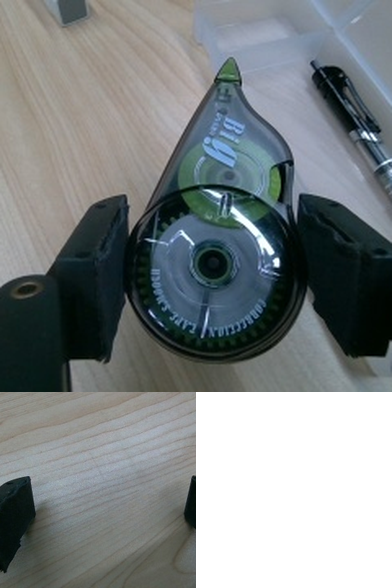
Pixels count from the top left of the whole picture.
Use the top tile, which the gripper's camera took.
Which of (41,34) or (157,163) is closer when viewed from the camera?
(157,163)

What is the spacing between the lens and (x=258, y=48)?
200mm

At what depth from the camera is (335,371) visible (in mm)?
145

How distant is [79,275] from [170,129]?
13.3cm

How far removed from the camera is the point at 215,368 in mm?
140

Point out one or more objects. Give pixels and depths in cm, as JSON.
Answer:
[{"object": "tape dispenser", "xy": [216, 245], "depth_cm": 8.0}]

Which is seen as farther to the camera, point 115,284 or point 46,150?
point 46,150

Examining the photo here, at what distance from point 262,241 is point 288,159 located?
24mm

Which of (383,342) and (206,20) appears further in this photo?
(206,20)

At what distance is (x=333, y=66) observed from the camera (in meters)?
0.20

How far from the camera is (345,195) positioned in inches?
7.15

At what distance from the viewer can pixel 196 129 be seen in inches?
3.72

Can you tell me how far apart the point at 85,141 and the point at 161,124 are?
4.0 cm

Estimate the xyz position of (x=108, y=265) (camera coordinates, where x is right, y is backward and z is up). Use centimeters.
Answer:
(-1.9, -7.5, -1.5)

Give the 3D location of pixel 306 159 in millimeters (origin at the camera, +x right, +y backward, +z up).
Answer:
(58, -189, 19)

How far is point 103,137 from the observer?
0.600ft

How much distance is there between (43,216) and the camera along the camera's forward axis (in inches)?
6.34

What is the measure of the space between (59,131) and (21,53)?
0.207 ft
